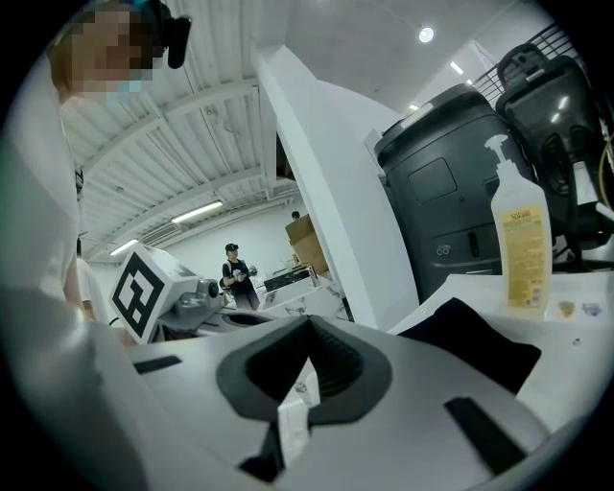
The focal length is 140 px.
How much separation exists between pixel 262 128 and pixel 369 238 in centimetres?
209.7

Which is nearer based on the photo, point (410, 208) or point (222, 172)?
point (410, 208)

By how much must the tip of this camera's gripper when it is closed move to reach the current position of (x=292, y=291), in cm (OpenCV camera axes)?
(-13.5, 31.1, 100.7)

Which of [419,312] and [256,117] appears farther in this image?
[256,117]

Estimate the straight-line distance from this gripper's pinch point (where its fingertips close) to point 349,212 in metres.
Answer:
0.441

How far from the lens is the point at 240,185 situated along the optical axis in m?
3.014

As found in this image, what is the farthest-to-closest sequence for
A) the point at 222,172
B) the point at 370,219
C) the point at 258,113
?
the point at 222,172 > the point at 258,113 > the point at 370,219

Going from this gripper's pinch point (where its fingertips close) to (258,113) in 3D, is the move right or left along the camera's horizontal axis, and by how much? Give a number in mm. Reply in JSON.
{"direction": "left", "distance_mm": 627}

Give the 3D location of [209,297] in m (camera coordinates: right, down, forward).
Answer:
(-0.107, 0.056, 0.132)

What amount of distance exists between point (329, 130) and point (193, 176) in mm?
2928

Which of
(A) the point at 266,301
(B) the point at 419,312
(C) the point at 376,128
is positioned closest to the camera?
(B) the point at 419,312

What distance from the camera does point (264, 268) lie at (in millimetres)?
3629

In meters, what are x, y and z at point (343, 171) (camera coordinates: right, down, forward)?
(0.127, -0.278, 0.503)

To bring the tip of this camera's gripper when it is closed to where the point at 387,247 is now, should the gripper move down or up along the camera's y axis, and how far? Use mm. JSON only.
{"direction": "up", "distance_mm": 43}

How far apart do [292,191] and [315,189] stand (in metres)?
3.398

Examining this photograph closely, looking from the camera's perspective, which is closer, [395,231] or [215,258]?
[395,231]

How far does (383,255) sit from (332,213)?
24.4 cm

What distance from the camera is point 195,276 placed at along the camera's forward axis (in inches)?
5.21

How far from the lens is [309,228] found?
1.724 m

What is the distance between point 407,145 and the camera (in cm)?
42.1

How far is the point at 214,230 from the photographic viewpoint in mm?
3509

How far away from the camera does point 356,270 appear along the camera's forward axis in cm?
49.7

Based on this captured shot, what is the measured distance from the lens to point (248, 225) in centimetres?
367.7

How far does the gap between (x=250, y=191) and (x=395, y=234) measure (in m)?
3.608

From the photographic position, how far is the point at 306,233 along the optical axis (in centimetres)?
174.1

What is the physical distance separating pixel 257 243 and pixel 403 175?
3.652m

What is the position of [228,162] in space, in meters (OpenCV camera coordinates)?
(-1.503, -1.531, 2.272)
